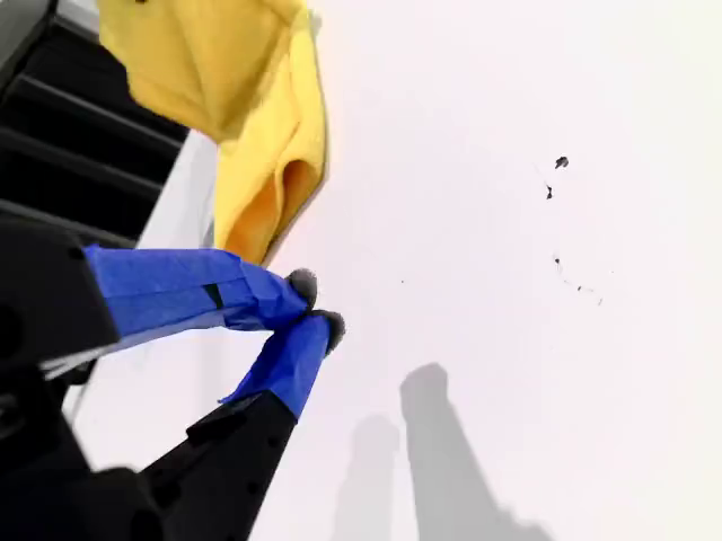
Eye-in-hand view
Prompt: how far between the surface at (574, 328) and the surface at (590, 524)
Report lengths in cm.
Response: 4.5 cm

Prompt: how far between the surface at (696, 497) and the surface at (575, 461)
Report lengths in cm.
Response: 2.6 cm

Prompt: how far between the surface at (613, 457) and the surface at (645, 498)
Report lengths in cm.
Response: 1.0 cm

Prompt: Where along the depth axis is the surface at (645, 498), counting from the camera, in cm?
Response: 10.7 cm

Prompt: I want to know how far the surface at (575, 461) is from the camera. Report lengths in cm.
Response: 12.1 cm

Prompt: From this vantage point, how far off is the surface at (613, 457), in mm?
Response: 115 mm

